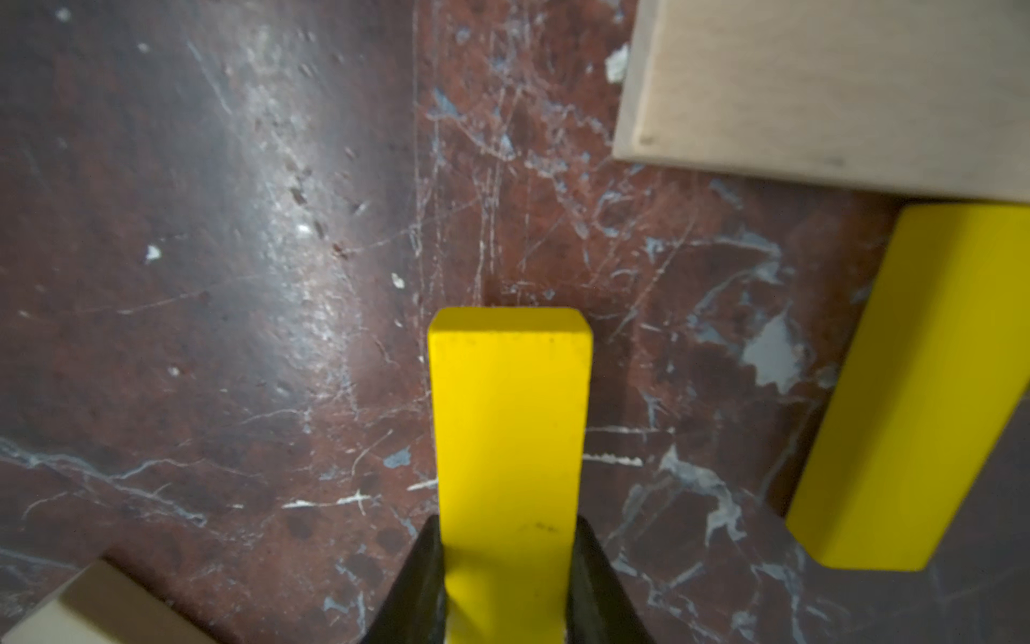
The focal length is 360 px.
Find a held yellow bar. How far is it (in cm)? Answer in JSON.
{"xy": [510, 423], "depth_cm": 6.8}
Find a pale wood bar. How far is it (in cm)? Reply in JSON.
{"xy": [825, 90], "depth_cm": 6.4}
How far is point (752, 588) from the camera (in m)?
0.12
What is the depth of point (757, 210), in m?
0.08
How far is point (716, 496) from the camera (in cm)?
11.1
